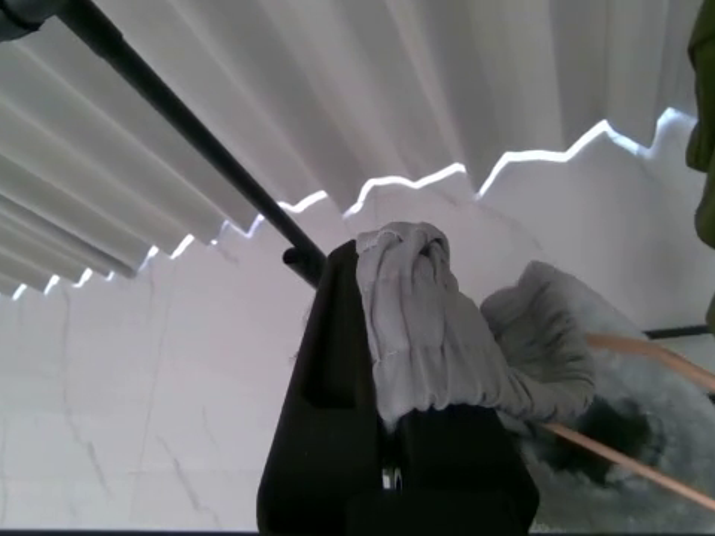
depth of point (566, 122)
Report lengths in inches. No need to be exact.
about 51in

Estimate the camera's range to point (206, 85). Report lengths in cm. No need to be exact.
about 116cm

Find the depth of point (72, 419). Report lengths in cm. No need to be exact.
about 165cm

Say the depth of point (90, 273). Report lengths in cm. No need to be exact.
about 191cm

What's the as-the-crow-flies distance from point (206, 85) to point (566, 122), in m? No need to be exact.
about 0.92m

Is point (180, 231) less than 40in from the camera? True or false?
false

